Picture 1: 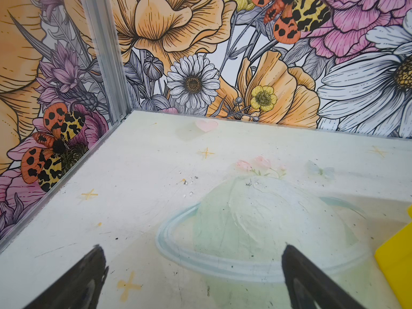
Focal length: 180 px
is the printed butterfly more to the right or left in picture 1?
left

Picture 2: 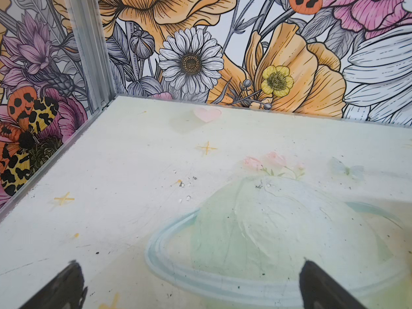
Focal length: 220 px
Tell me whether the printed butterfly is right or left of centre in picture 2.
left

